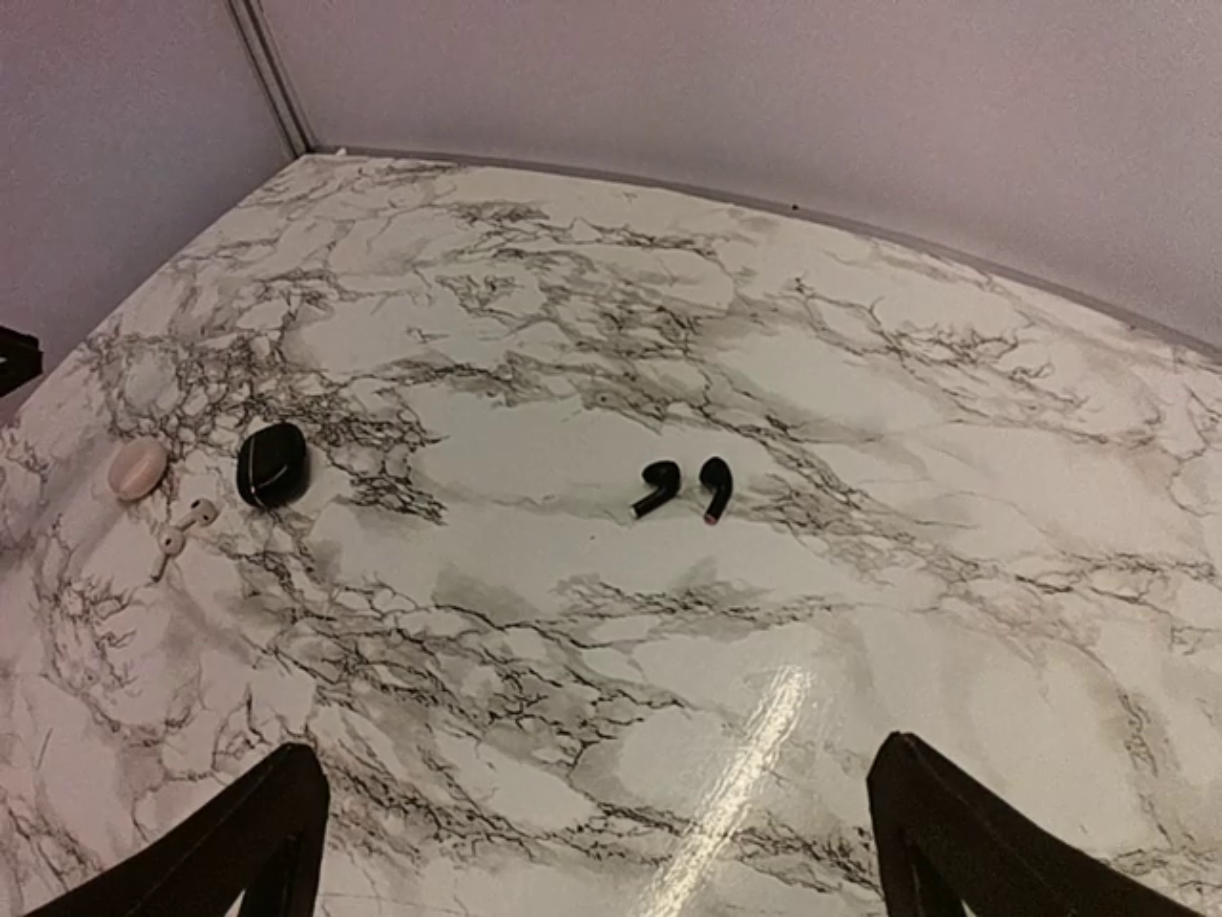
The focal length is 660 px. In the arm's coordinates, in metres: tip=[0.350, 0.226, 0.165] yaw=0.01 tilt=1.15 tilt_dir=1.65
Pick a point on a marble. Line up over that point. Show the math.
Marble: pixel (569, 707)
Spot straight below the gripper: (663, 860)
Error right in the picture ≈ -0.035 m
Error up in the picture ≈ 0.065 m
Picture right, in the arm's axes = (cos(yaw), sin(yaw)) = (cos(0.01), sin(0.01)) = (1.000, 0.010)
Picture up, in the arm's axes = (-sin(yaw), cos(yaw)) = (-0.010, 1.000)
Move = error right × picture right + error up × picture up = -0.035 × (1.000, 0.010) + 0.065 × (-0.010, 1.000) = (-0.036, 0.065) m
New position = tip + move = (0.350, 0.226) + (-0.036, 0.065) = (0.314, 0.291) m
Distance to move = √((-0.036)² + 0.065²) = 0.074 m
Already lined up (within 0.02 m)? 0.074 ≥ 0.02, so no
